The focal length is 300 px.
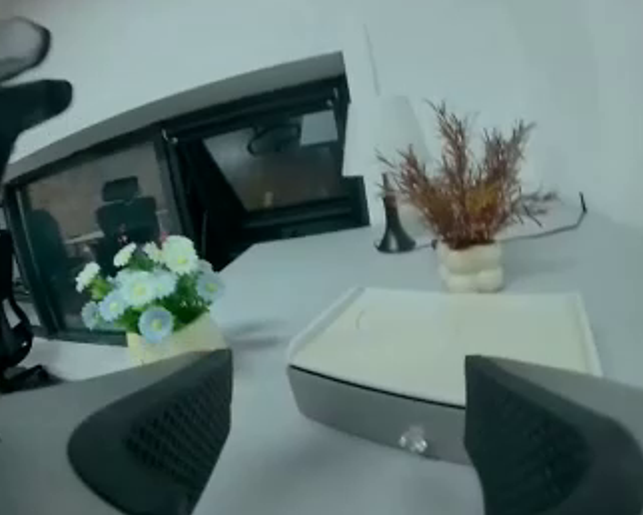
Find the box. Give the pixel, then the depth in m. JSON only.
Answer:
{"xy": [448, 354], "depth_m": 0.226}

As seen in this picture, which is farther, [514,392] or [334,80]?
[334,80]

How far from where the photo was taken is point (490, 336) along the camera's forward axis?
0.228 meters

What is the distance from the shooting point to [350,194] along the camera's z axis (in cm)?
123.7

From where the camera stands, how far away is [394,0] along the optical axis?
739 millimetres

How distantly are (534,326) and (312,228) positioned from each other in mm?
1311

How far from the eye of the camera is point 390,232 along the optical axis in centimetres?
70.7

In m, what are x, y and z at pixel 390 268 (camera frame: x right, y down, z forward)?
(0.142, 0.024, 0.614)

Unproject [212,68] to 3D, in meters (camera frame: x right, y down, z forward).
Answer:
(-0.401, -0.658, 0.912)

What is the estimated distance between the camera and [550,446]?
0.164 feet

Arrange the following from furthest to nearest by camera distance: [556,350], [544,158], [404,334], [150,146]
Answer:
[150,146] > [544,158] > [404,334] > [556,350]

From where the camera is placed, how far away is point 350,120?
2.050 feet

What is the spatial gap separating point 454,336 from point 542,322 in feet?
0.255

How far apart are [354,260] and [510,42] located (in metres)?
0.862

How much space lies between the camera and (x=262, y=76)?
964mm

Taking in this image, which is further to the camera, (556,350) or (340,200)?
(340,200)

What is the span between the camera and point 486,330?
0.775 ft

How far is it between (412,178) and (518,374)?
1.264 ft
